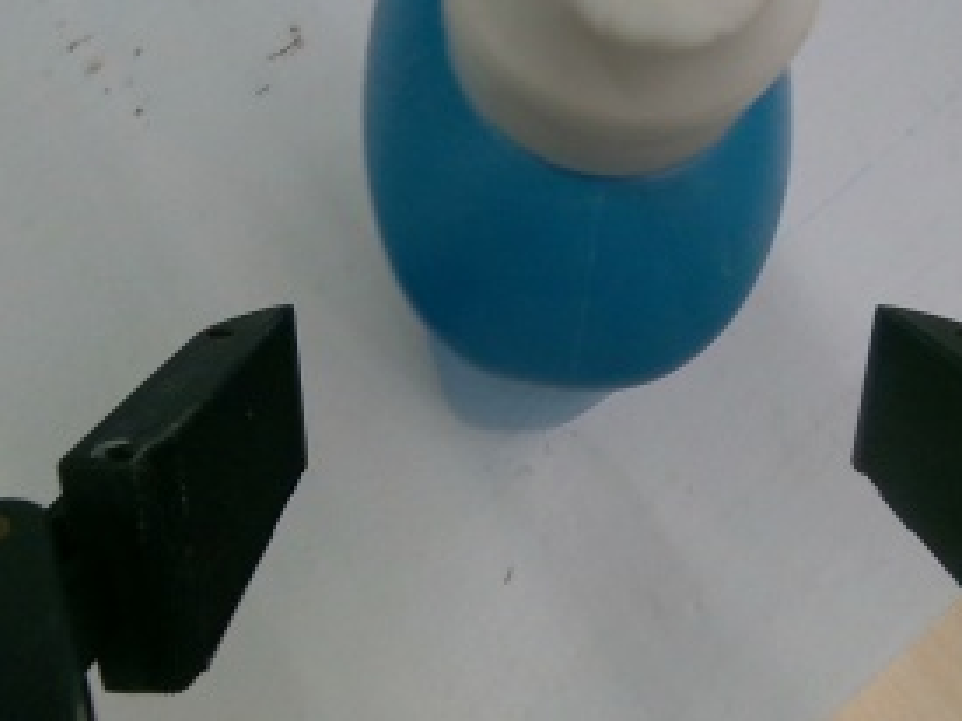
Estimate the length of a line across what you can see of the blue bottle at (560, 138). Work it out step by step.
Physical size ≈ 4.7 cm
Opposite edges: (369, 138), (788, 138)
Size in pixels = 788 - 369 = 419 px
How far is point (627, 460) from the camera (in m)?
0.24
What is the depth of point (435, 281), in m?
0.08
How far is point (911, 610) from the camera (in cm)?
23.6
